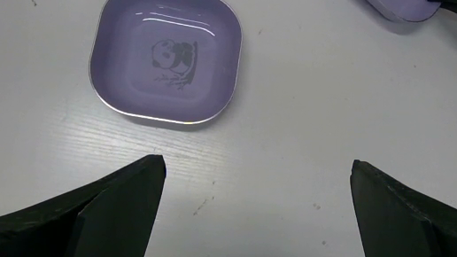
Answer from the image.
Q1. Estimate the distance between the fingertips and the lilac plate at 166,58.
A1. roughly 26.7 cm

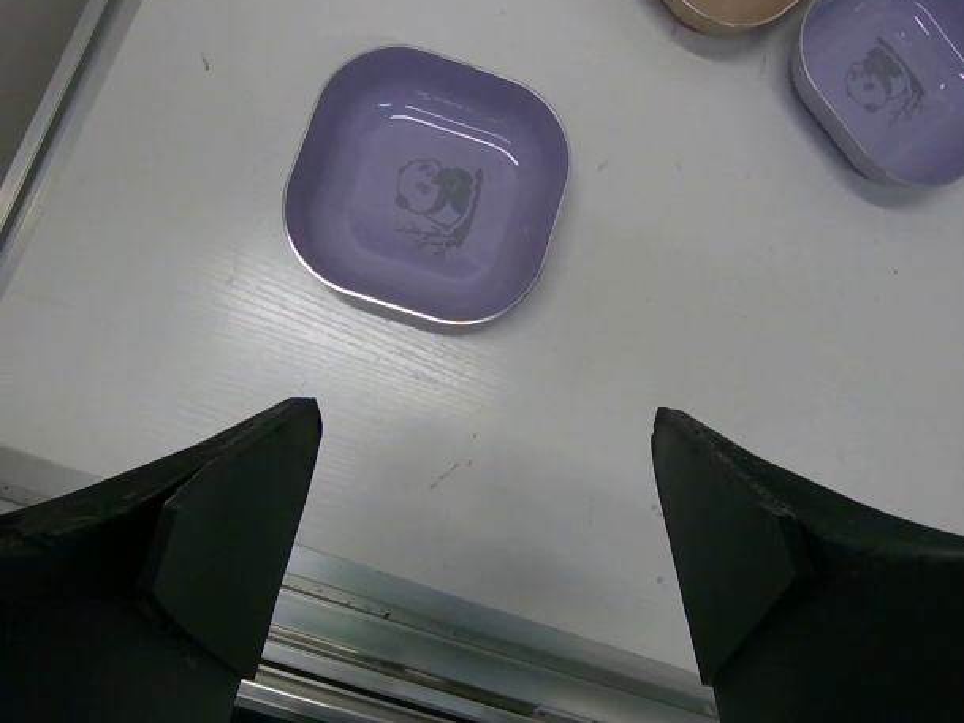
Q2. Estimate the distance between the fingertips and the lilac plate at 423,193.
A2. roughly 24.3 cm

